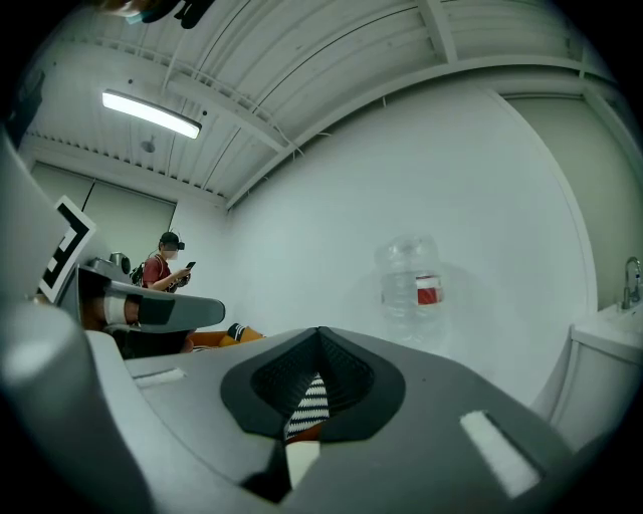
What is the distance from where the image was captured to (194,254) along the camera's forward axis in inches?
87.03

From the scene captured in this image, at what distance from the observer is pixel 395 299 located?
52.6cm

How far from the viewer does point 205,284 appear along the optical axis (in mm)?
2257

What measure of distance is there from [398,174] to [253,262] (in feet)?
5.72

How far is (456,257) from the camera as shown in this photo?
1.998 feet

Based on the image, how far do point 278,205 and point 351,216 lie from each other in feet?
3.32

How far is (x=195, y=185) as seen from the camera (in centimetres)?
224.4

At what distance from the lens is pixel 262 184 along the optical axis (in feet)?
7.08

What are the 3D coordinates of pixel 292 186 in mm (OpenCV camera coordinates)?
(-315, -773, 1612)

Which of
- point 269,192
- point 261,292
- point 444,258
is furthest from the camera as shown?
point 269,192

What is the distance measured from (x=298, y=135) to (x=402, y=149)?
1.19 meters

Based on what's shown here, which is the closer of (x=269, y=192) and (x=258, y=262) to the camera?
(x=258, y=262)

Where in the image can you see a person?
(167, 269)

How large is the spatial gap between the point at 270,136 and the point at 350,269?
5.479 ft

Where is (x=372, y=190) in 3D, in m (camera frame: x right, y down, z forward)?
(0.360, -0.453, 0.990)

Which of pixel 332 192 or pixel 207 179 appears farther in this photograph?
pixel 207 179

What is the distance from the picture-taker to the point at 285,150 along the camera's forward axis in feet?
5.21

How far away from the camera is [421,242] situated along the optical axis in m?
0.54
